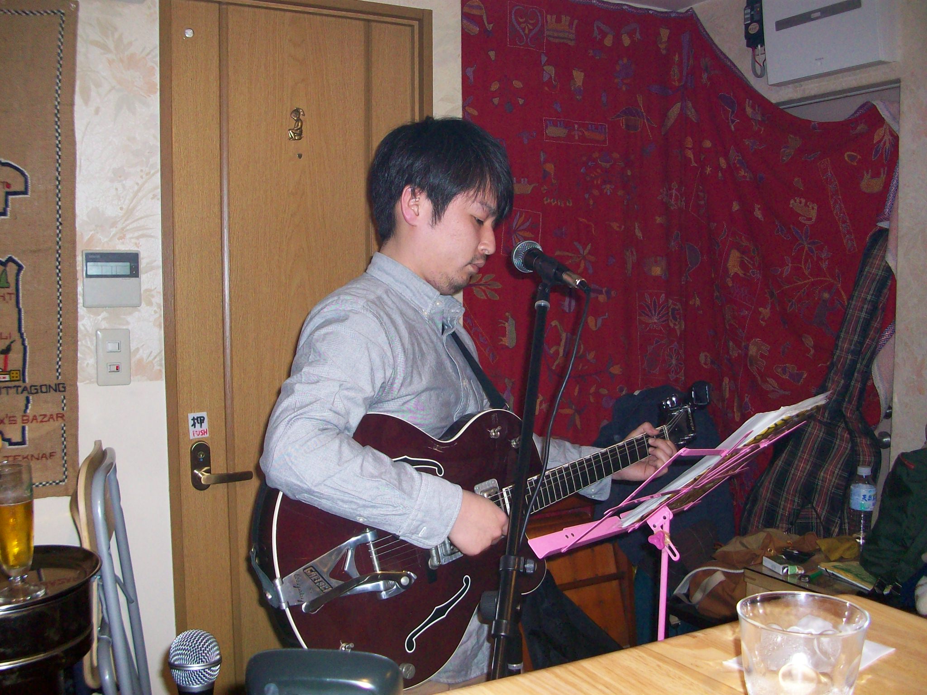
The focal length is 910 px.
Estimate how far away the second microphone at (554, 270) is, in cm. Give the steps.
Edges: (520, 242), (586, 292)
Actual span across the line of sight ~ 12.2 cm
Apparent span = sqrt((586 - 520)**2 + (292 - 242)**2) = 83 px
Distance from the camera = focal length * actual span / apparent span = 910 * 12.2 / 83 = 133.8 cm
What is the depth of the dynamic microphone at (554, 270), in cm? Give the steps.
Edges: (521, 242), (585, 292)
Actual span across the line of sight ~ 12.1 cm
Apparent span = sqrt((585 - 521)**2 + (292 - 242)**2) = 81 px
Distance from the camera = focal length * actual span / apparent span = 910 * 12.1 / 81 = 135.9 cm
